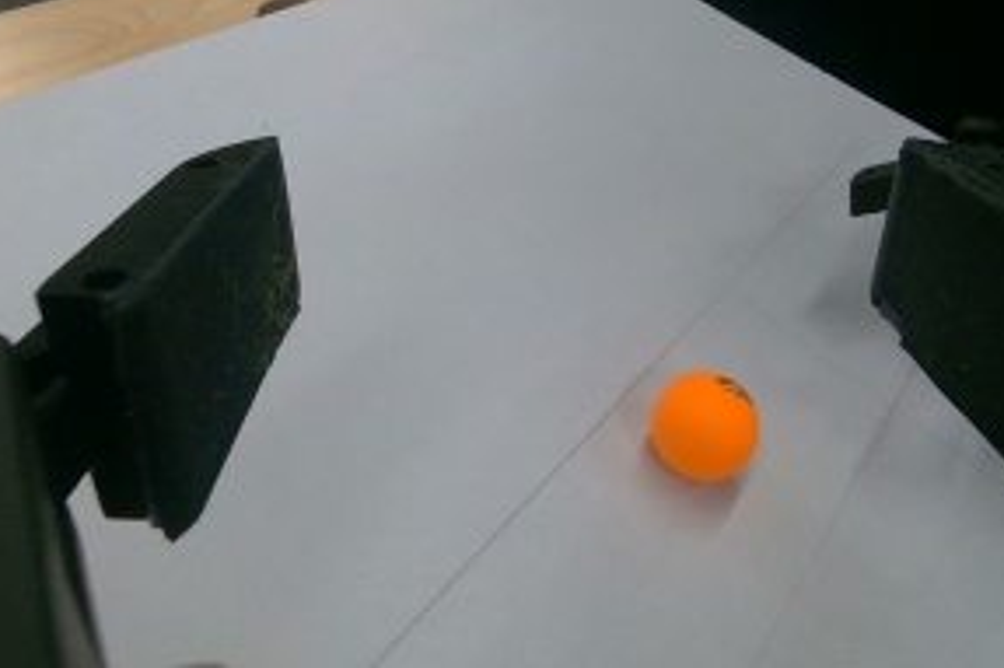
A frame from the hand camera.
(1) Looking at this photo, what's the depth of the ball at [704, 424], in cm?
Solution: Somewhere near 27.1 centimetres.
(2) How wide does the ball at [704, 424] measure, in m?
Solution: 0.041 metres, roughly.
